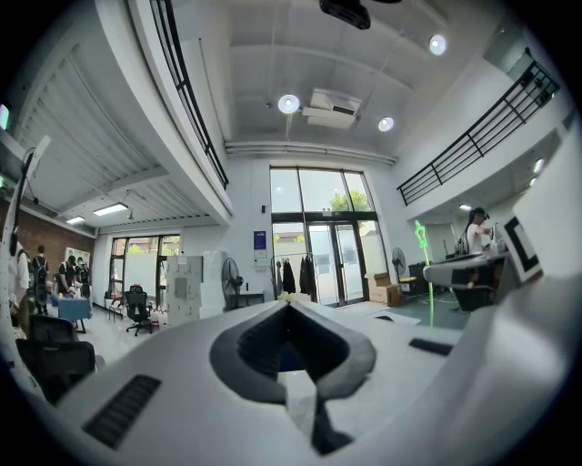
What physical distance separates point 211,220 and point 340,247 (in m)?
3.555

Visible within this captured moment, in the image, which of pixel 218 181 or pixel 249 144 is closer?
pixel 218 181

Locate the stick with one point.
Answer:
(431, 302)

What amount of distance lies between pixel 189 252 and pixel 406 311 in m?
5.039

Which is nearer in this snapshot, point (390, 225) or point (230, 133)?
point (230, 133)

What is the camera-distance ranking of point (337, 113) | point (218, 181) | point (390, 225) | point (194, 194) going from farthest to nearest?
point (390, 225) → point (337, 113) → point (218, 181) → point (194, 194)

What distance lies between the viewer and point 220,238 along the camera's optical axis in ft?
10.290

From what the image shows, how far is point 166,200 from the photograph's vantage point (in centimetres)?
221.0

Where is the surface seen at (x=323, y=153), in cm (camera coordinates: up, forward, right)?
(265.2, 411.5, 112.3)

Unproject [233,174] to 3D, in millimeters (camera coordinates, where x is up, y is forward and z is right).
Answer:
(1720, 3665, -1639)

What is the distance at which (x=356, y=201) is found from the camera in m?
4.352

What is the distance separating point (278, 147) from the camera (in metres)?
3.749

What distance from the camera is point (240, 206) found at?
3.436m

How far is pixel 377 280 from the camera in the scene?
3.127m

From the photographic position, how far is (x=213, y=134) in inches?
102.39

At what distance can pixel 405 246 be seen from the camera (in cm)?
380.5

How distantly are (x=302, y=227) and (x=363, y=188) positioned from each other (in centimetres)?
289.1

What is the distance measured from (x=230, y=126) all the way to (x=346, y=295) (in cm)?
574.0
